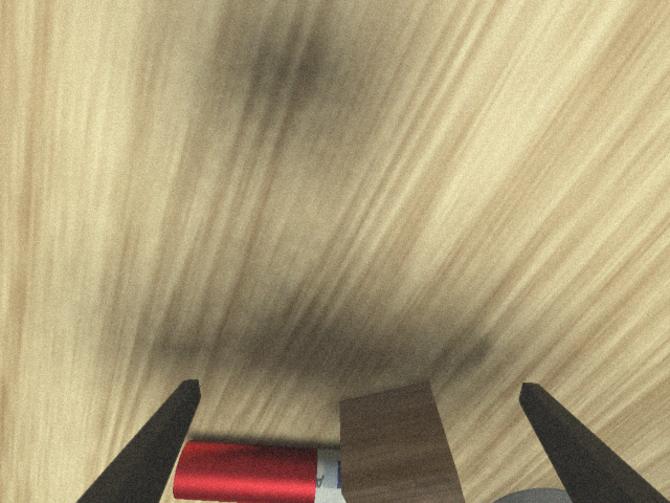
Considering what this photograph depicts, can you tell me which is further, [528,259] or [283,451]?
[283,451]

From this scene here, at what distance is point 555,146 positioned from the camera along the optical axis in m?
0.097

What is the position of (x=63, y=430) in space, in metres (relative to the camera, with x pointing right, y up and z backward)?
(-0.117, -0.077, -0.150)

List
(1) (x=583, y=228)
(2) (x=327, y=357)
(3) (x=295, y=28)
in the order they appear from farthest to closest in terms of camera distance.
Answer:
(2) (x=327, y=357) > (1) (x=583, y=228) > (3) (x=295, y=28)

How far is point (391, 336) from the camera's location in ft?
0.419

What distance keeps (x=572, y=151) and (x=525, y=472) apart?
15.0 cm

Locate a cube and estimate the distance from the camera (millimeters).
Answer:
(396, 449), 117 millimeters

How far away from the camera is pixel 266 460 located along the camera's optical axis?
0.142m

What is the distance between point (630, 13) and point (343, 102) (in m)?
0.071

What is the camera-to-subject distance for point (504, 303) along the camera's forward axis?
0.121 metres

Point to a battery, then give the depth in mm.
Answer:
(257,474), 138 mm

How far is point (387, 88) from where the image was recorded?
0.298 ft

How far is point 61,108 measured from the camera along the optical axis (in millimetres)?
93

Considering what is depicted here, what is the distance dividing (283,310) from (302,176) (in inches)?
1.90

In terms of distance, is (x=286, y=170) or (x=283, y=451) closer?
(x=286, y=170)

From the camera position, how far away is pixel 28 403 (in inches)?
5.63

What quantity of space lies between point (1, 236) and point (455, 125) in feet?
0.465

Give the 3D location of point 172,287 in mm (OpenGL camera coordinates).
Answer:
(-55, -12, -118)

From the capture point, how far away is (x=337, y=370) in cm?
13.5
